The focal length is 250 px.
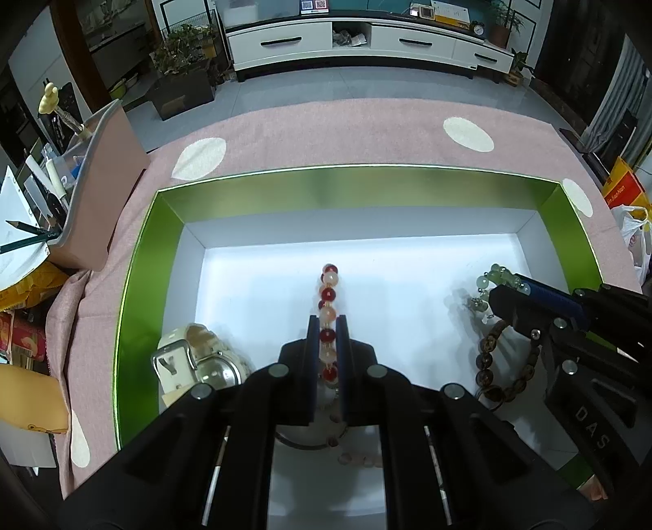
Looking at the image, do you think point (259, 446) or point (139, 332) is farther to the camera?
point (139, 332)

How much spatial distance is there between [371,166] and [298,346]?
9.1 cm

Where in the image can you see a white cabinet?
(367,41)

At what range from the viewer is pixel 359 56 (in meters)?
1.189

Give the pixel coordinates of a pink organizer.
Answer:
(106, 192)

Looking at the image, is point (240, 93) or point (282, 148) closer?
point (282, 148)

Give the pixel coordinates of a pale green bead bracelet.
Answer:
(495, 277)

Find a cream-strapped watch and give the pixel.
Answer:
[196,359]

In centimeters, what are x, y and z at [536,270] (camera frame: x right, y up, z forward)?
(17.4, -1.0, 15.2)

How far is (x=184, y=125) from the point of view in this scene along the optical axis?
1044mm

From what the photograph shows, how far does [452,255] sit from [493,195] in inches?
2.23

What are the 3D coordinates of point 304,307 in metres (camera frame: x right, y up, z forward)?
(-0.014, -0.032, 0.161)

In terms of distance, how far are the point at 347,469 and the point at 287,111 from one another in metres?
0.339

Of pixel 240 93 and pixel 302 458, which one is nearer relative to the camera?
pixel 302 458

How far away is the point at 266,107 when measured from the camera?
104.4cm

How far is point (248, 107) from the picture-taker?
1.061 metres

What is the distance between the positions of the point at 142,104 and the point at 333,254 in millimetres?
2273

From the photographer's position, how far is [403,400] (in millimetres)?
64

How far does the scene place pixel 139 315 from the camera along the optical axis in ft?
0.328

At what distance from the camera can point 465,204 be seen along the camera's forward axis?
0.143 metres

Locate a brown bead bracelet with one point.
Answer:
(489, 363)

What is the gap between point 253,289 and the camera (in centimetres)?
16.7

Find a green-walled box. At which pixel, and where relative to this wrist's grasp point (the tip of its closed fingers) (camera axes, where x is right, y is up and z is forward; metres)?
(359,188), offset (0.018, 0.073, 0.001)
